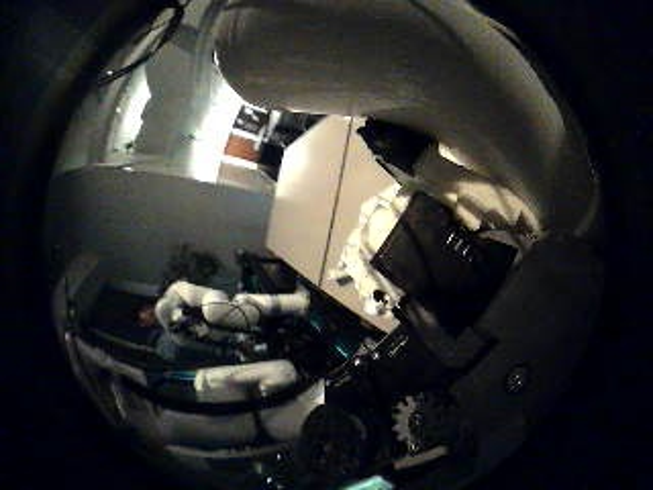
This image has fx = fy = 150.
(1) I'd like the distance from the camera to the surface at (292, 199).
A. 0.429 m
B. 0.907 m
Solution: B
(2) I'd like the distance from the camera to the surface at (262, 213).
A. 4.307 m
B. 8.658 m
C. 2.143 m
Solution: C
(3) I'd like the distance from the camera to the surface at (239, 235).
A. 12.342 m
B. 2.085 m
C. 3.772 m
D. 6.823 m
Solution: B
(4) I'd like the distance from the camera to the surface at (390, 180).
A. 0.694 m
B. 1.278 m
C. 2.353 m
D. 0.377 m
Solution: D
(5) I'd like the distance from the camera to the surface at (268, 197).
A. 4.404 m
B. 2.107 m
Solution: B
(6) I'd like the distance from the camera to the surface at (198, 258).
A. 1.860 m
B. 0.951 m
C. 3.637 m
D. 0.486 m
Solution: A
